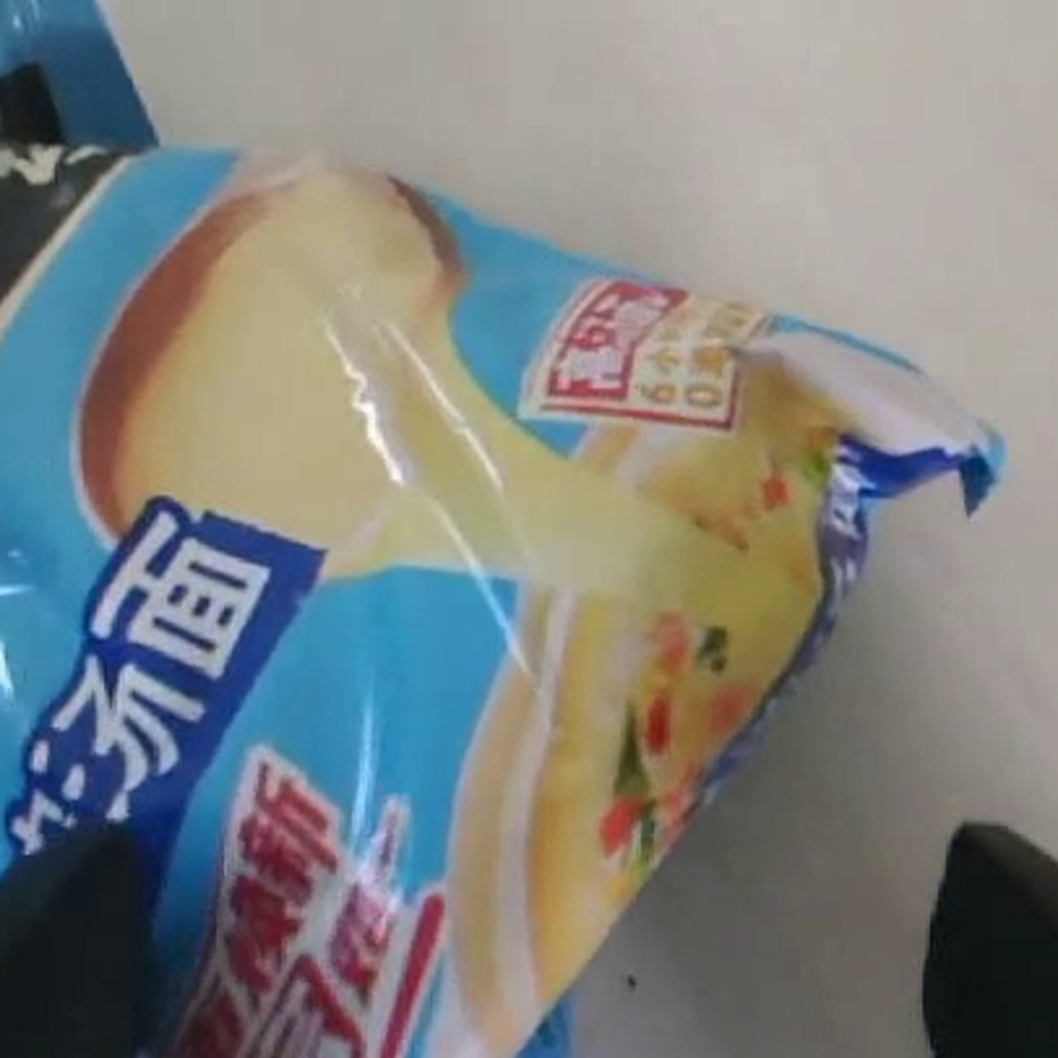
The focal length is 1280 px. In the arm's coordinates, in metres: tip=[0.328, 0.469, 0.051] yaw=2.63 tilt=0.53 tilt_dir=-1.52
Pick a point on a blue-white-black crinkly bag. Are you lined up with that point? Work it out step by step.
Blue-white-black crinkly bag: at (371, 655)
Going straight down, the gripper lands at: (539, 910)
Offset right in the image ~ -0.012 m
Offset up in the image ~ 0.023 m
Image right, in the arm's axes = (cos(yaw), sin(yaw)) = (cos(2.63), sin(2.63)) = (-0.872, 0.490)
Image up, in the arm's axes = (-sin(yaw), cos(yaw)) = (-0.490, -0.872)
Move = offset right * image right + offset up * image up = -0.012 * (-0.872, 0.490) + 0.023 * (-0.490, -0.872) = (-0.001, -0.026) m
New position = tip + move = (0.328, 0.469) + (-0.001, -0.026) = (0.327, 0.443) m
Length of the move = sqrt((-0.001)**2 + (-0.026)**2) = 0.026 m
Lined up (within 0.02 m)? 0.026 >= 0.02, so no
